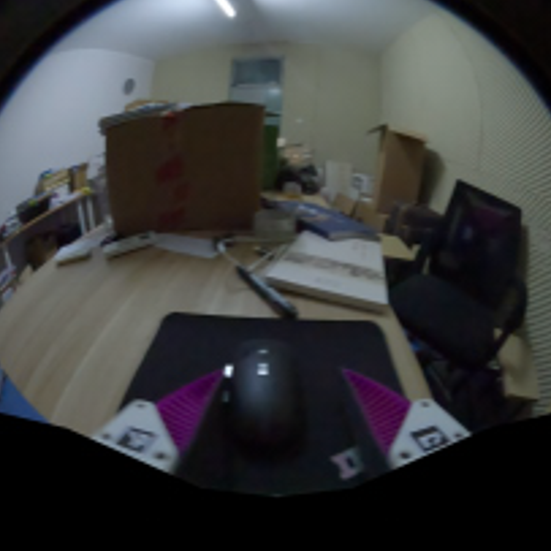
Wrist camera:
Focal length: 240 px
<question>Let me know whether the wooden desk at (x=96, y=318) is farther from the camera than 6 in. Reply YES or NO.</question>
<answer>YES</answer>
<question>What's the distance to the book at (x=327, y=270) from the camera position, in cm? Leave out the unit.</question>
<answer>36.1</answer>
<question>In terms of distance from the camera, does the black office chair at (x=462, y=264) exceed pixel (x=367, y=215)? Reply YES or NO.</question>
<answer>NO</answer>
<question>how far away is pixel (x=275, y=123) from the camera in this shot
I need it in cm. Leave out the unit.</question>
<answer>305.9</answer>
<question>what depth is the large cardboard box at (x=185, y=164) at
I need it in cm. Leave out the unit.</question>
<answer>46.7</answer>
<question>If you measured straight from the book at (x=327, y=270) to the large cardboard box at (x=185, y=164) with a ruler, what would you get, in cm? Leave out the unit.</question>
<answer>38.7</answer>
